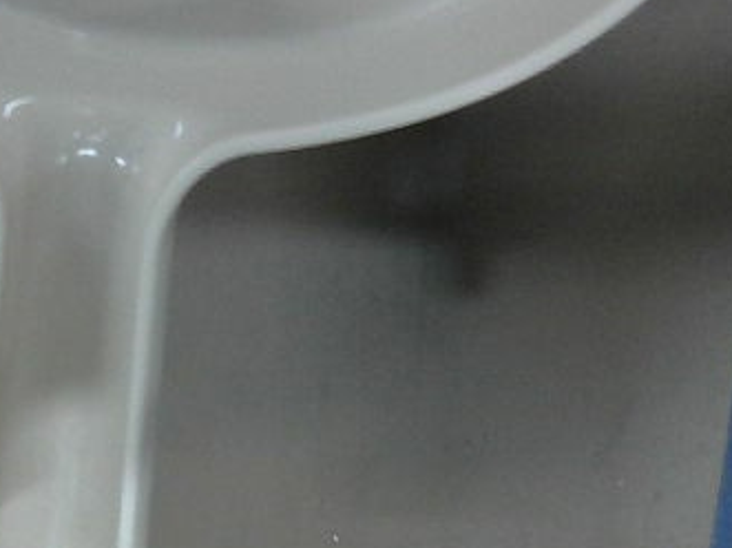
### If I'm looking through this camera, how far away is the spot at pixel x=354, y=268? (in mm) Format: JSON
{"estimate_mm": 238}

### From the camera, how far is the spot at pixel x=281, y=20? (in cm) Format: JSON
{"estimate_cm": 22.1}

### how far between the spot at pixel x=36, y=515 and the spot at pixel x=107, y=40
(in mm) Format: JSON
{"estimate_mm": 100}

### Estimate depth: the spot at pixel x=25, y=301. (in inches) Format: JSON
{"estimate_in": 7.9}

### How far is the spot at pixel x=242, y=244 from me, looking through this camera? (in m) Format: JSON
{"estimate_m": 0.235}

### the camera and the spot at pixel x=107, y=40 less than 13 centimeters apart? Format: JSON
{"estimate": false}

